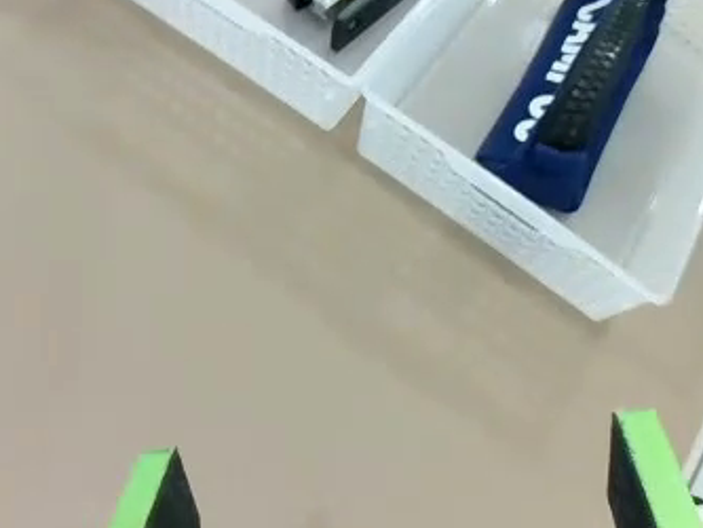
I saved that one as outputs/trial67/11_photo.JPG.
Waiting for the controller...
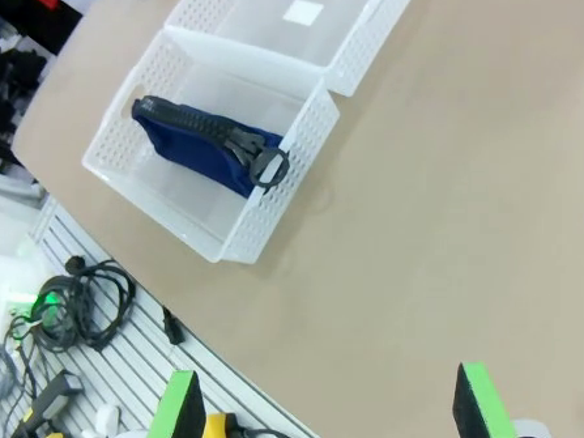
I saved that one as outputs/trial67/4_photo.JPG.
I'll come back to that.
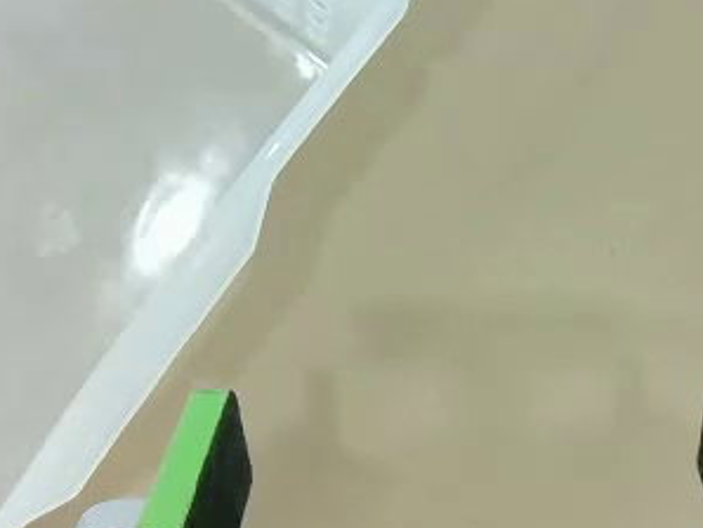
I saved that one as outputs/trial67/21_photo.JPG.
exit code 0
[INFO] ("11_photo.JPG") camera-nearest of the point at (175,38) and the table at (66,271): The table at (66,271).
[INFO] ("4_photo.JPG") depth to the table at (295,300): 48.1cm.
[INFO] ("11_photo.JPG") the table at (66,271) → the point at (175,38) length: 18.0cm.
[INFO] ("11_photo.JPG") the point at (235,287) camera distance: 44.4cm.
